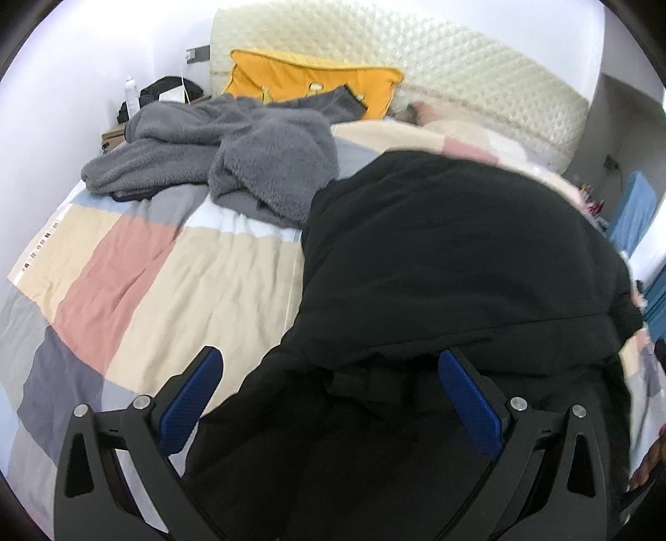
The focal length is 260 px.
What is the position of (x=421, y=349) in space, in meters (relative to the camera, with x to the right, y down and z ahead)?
(0.049, 0.041, 0.127)

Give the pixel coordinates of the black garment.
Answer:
(458, 258)

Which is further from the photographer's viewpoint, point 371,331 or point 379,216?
point 379,216

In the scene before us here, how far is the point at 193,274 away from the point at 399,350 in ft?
0.819

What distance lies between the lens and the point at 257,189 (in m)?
0.321

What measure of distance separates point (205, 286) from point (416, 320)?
0.231 m

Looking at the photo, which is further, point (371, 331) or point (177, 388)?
point (371, 331)

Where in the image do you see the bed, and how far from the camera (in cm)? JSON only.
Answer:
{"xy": [137, 266], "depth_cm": 27.0}

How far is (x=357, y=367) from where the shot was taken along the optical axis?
0.143 meters

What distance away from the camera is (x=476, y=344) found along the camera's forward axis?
0.119 meters

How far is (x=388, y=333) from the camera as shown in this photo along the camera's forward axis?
0.448ft

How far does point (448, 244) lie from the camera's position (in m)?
0.144

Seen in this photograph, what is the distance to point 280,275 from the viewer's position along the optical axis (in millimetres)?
290

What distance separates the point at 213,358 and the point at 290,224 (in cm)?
26.0

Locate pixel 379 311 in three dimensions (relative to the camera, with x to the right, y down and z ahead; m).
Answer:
(0.028, 0.022, 0.143)

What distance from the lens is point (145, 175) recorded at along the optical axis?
35.3cm

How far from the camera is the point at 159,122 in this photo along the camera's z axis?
1.291 ft

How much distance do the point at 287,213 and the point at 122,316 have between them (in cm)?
24.8

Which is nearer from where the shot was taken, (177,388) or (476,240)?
(177,388)
